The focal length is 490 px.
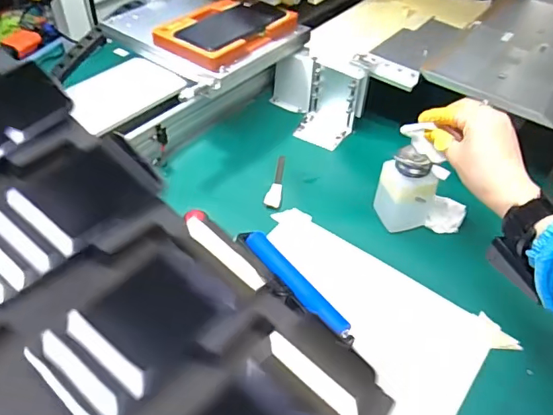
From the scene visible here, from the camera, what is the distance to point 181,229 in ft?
1.375

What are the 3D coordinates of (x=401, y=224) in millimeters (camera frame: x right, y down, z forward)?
(155, 21, 609)

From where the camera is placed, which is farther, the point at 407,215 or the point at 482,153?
the point at 407,215

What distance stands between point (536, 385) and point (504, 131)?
25.0cm

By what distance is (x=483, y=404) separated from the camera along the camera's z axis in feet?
1.532

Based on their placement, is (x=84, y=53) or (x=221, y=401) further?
(x=84, y=53)

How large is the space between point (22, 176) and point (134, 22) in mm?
408

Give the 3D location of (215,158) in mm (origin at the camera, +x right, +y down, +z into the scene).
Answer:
(-87, -70, 699)

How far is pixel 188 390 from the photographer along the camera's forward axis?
33.2 centimetres

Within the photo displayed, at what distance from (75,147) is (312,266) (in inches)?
11.11

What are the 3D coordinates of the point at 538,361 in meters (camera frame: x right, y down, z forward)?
(0.265, 0.155, 0.494)

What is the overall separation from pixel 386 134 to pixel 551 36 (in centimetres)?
28.3

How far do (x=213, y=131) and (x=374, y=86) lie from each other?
24.4cm

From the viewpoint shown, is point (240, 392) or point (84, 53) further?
point (84, 53)

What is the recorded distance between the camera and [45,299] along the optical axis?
358 millimetres

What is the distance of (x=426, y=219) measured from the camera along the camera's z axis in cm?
62.5

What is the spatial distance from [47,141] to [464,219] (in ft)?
1.592

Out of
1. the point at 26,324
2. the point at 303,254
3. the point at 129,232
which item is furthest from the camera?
the point at 303,254

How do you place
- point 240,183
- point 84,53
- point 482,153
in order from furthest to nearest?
point 84,53 > point 240,183 > point 482,153

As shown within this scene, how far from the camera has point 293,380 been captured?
348mm

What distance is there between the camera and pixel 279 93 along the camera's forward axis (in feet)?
2.653

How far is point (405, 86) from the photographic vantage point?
0.672 metres

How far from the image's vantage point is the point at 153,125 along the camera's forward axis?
2.123 feet
